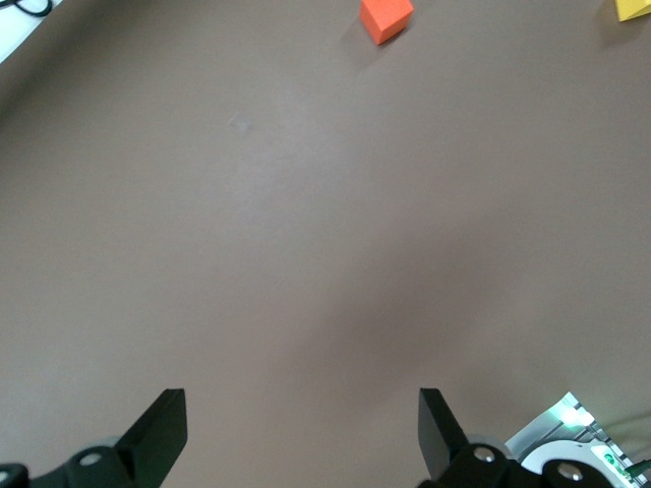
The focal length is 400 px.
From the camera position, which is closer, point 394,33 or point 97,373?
point 394,33

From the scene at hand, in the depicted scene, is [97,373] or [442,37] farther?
[97,373]

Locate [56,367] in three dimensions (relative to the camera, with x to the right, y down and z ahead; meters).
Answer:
(-0.419, 0.183, 0.601)

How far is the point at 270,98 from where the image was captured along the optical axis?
554mm

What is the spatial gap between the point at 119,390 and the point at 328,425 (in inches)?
12.95

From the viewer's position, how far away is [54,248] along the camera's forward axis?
57.8cm

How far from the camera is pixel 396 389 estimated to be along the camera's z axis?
24.07 inches

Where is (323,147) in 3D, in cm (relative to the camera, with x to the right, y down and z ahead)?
(-0.7, -14.4, 56.4)

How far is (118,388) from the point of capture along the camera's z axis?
1.991 feet

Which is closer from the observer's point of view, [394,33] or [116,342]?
[394,33]

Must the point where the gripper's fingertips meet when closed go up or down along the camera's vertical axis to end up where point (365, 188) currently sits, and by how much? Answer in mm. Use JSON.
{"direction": "up", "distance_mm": 149}

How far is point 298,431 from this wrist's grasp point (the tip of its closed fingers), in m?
0.509

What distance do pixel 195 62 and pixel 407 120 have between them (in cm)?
30.8

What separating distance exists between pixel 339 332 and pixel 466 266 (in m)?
0.215

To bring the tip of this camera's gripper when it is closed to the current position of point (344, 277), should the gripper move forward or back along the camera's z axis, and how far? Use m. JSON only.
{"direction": "forward", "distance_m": 0.424}

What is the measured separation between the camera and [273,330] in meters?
0.597

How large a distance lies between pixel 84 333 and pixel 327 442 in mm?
410

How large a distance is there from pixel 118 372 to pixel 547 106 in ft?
2.466

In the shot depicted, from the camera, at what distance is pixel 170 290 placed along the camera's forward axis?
58.8 cm

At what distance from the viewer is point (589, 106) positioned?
0.560 meters

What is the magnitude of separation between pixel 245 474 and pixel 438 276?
440 millimetres

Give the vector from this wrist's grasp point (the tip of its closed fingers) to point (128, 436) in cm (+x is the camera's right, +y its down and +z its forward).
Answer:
(-4.9, -0.7, -4.9)

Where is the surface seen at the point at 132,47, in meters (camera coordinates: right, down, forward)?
(-0.272, -0.280, 0.543)

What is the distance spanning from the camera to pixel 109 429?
0.615m

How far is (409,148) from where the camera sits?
0.565 meters
